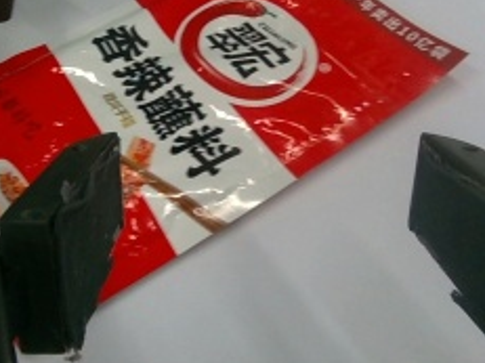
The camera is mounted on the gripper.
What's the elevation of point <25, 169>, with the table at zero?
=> 1.8 centimeters
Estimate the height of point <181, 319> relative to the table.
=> 0.0 centimeters
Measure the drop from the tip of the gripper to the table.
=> 8.1 centimeters
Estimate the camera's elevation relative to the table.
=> 17.9 centimeters
